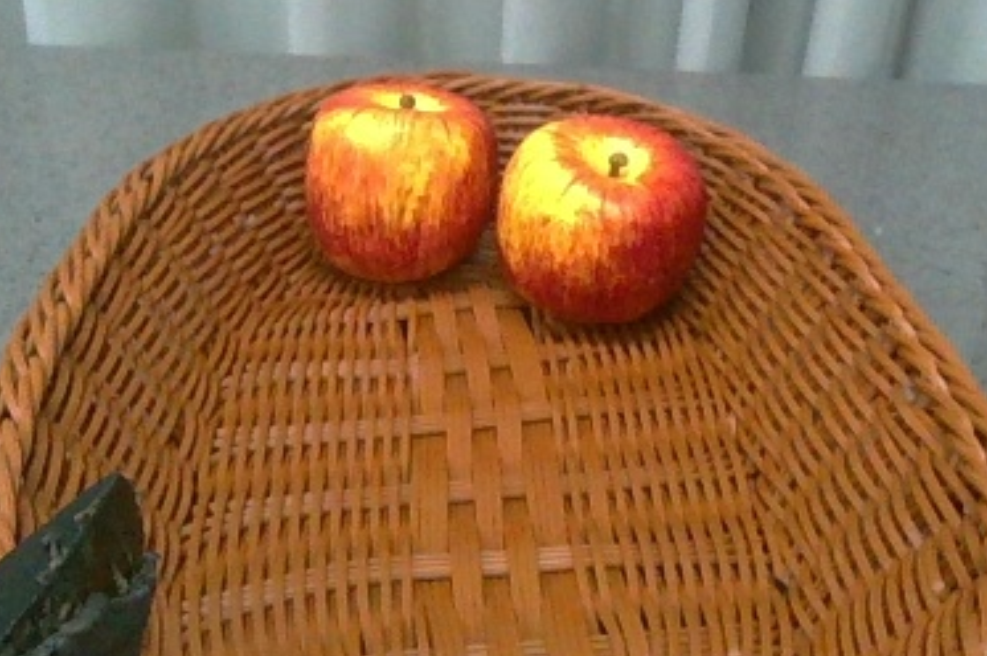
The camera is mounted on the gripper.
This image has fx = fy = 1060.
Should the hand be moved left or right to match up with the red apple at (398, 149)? left
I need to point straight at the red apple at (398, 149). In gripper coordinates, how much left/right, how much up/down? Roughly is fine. left 0.03 m / down 0.08 m
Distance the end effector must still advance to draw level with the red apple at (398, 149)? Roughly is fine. 0.25 m
